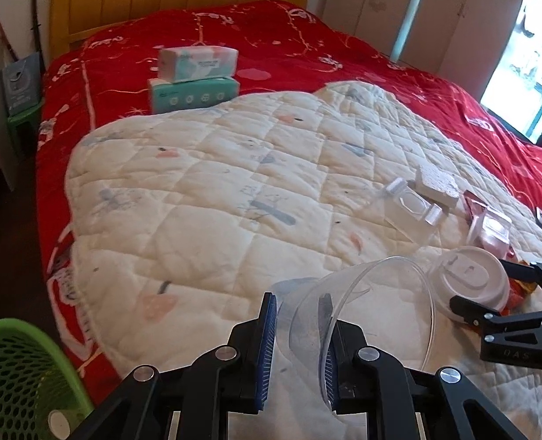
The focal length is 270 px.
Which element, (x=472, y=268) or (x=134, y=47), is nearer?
(x=472, y=268)

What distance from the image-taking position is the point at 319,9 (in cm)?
178.0

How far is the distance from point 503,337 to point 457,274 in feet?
0.320

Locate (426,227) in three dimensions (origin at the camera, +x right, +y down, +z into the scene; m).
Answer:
(0.189, 0.007, 0.291)

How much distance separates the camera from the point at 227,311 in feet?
0.552

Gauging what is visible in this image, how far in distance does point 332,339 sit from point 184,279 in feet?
0.411

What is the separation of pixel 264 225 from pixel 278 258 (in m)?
0.037

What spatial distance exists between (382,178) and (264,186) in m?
0.170

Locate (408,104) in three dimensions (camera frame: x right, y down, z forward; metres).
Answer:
(0.422, -0.372, 0.719)

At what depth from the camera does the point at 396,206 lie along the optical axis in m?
0.308

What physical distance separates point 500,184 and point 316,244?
0.546 metres

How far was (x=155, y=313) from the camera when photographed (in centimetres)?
16.2

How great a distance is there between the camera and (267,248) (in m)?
0.214

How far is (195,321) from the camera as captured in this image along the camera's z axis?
0.160 meters

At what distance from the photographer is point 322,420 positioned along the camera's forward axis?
0.125m

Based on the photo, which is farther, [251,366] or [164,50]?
[164,50]

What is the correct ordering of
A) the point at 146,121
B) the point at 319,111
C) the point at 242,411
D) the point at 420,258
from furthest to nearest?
the point at 319,111 → the point at 146,121 → the point at 420,258 → the point at 242,411

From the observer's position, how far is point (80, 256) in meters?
0.206

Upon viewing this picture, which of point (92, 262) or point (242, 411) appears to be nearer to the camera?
point (242, 411)

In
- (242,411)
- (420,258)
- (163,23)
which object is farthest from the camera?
(163,23)

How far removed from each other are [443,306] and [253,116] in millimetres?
361

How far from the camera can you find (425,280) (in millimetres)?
230

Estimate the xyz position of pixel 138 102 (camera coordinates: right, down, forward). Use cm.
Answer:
(-24.6, -21.5, 42.2)
